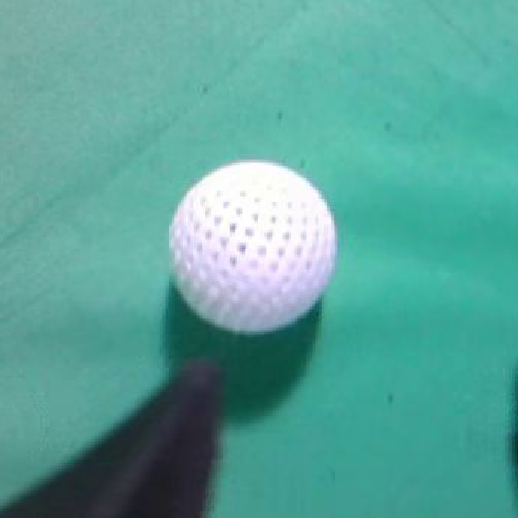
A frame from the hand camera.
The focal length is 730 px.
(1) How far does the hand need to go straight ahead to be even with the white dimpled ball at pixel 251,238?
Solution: 1.5 in
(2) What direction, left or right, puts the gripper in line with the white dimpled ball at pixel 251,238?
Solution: left
